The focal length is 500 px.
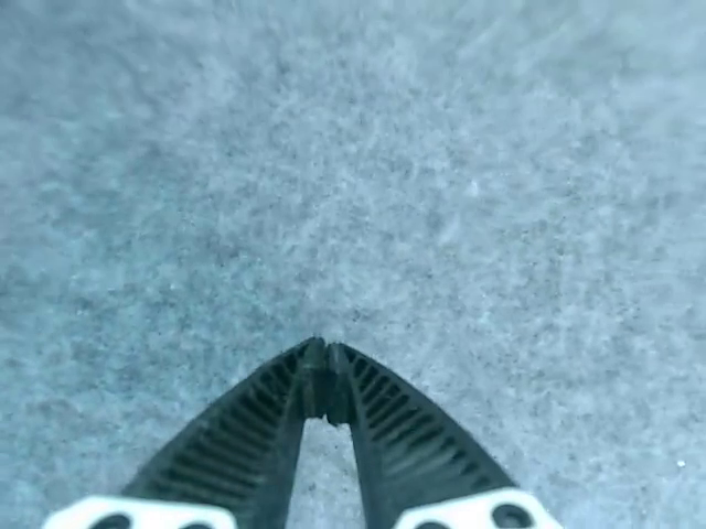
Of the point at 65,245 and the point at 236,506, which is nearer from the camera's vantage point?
the point at 236,506

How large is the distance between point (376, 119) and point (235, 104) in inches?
1.65

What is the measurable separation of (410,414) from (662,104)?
12.8 centimetres

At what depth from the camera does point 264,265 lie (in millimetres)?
145

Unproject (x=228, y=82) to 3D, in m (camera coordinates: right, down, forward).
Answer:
(-0.041, -0.054, 0.148)

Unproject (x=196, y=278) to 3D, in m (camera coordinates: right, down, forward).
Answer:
(-0.049, 0.004, 0.143)

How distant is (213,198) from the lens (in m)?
0.145

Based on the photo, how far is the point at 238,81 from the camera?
5.82 inches

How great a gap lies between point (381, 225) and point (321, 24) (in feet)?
0.208

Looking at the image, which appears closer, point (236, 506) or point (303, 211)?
point (236, 506)

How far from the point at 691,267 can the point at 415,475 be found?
0.385ft

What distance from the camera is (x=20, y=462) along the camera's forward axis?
137mm

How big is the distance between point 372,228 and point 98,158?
0.081m

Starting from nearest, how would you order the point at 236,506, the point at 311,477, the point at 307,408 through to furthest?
the point at 236,506 → the point at 307,408 → the point at 311,477

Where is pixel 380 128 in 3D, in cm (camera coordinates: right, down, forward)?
(0.4, -4.1, 14.9)

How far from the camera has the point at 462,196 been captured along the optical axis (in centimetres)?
14.9

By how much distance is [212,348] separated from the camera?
14.2 cm

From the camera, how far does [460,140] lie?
0.150 metres

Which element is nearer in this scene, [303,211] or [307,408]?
[307,408]

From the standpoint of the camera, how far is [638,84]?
0.509ft

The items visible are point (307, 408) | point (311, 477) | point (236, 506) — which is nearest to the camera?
point (236, 506)

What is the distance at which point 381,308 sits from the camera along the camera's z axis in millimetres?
145

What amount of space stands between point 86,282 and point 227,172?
0.050 metres
